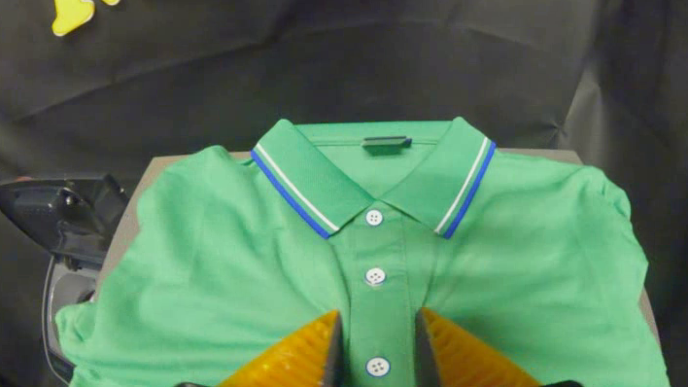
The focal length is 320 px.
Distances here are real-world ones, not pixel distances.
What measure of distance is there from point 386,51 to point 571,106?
0.384m

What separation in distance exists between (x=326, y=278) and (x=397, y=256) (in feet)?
0.145

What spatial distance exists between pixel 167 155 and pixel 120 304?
669 mm

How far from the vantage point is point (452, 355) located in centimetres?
9.9

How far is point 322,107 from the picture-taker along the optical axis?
66.9 cm

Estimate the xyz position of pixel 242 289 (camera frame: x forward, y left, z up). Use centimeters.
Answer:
(16.9, 6.0, -6.2)

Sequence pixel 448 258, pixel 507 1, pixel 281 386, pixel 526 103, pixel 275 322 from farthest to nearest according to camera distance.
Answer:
pixel 526 103 > pixel 507 1 > pixel 448 258 > pixel 275 322 > pixel 281 386

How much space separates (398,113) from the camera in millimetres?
712

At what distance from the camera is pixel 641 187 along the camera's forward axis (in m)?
0.344

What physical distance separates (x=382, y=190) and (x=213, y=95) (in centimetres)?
52.4

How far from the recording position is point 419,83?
0.632 m

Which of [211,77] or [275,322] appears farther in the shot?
[211,77]

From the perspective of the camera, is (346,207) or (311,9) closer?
(346,207)

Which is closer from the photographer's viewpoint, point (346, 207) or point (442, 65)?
point (346, 207)

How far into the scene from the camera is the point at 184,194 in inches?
8.77

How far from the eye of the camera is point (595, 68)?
0.388 m

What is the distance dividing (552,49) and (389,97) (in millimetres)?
364

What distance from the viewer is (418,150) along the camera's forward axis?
243mm

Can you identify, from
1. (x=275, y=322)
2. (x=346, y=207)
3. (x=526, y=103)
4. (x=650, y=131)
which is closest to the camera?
(x=275, y=322)

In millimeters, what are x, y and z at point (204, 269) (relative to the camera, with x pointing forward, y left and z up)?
(178, 87, -52)

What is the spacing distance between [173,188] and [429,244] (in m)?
0.193

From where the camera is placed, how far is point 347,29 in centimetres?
50.5

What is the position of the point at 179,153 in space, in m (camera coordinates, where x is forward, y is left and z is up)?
(0.720, 0.415, 0.117)
